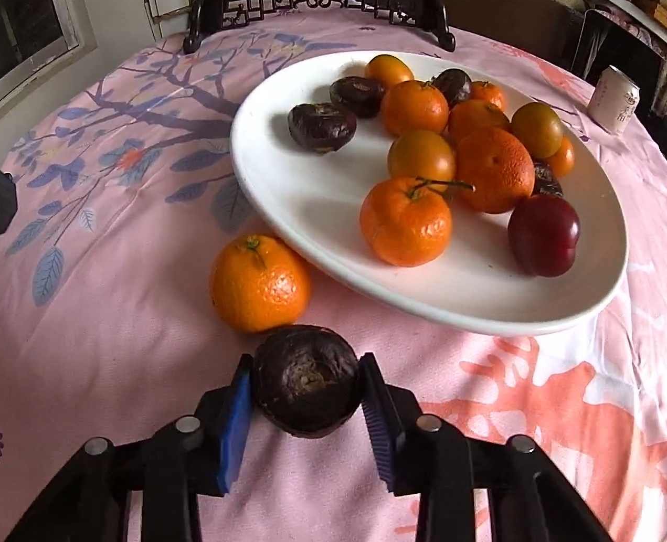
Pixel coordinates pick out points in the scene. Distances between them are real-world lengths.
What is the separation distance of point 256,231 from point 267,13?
44.4 cm

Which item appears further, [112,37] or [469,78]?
[112,37]

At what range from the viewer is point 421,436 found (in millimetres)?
74

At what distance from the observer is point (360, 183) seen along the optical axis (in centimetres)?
17.7

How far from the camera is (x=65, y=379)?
0.112 metres

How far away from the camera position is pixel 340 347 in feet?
0.362

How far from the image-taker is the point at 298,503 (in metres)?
0.096

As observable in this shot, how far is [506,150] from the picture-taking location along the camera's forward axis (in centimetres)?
13.6

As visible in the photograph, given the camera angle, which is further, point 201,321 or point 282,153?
point 282,153

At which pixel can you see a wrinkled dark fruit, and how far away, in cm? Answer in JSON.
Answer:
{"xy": [307, 378], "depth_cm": 10.3}

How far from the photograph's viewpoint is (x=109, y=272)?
146 millimetres

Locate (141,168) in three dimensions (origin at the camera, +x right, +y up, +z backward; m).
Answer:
(-0.135, 0.075, -0.193)

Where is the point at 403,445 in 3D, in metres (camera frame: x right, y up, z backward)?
(0.019, -0.045, -0.073)

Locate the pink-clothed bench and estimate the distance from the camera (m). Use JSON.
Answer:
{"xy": [105, 338], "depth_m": 0.126}

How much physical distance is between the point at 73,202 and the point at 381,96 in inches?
9.40

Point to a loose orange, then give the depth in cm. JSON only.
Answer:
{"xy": [260, 283], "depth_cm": 11.0}

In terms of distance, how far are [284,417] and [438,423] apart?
0.051 meters

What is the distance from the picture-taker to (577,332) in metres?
0.135

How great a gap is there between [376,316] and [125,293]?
0.125 meters

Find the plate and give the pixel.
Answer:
[273,191]

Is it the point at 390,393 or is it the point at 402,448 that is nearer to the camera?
the point at 402,448
